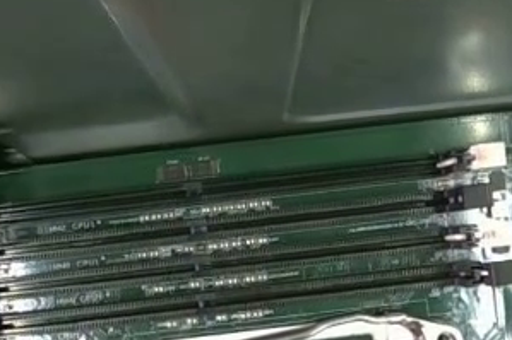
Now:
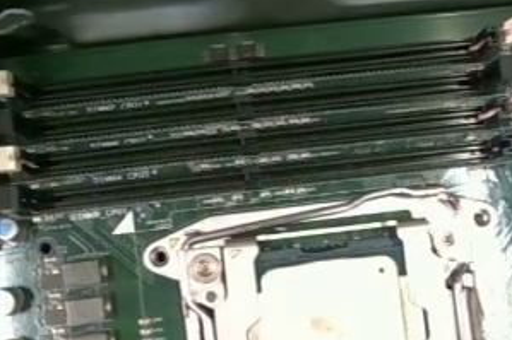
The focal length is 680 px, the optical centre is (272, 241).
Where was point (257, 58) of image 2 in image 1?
[212, 178]
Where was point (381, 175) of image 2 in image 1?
[342, 296]
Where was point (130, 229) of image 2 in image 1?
out of view
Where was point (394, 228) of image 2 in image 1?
out of view
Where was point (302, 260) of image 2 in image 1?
out of view
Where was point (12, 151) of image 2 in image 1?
out of view
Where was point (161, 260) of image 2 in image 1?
out of view
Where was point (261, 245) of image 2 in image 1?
out of view
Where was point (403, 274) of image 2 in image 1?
out of view
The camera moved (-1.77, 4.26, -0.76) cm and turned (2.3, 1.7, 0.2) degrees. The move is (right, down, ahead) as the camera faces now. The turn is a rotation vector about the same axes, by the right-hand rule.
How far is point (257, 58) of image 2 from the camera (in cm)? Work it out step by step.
Match in image 1: (212, 178)
Lens distortion: small
Without the rotation = (212, 178) rotated by (-2.3, -1.7, -0.2) degrees = (192, 206)
Parallax in y = 206 - 58 = 148 px
Pixels from centre = 206 - 241 = -35 px
Depth = (focal length * move down - pixels from centre * move ahead) / parallax = (680 * 4.26 - (-35) * (-0.76)) / 148 = (2896.8 - 26.6) / 148 = 2870.2 / 148 = 19.4 cm
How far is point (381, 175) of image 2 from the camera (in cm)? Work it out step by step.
Match in image 1: (342, 296)
Lens distortion: small
Without the rotation = (342, 296) rotated by (-2.3, -1.7, -0.2) degrees = (322, 323)
Parallax in y = 323 - 175 = 148 px
Pixels from centre = 323 - 241 = 82 px
Depth = (focal length * move down - pixels from centre * move ahead) / parallax = (680 * 4.26 - 82 * (-0.76)) / 148 = (2896.8 - (-62.32)) / 148 = 2959.12 / 148 = 20.0 cm
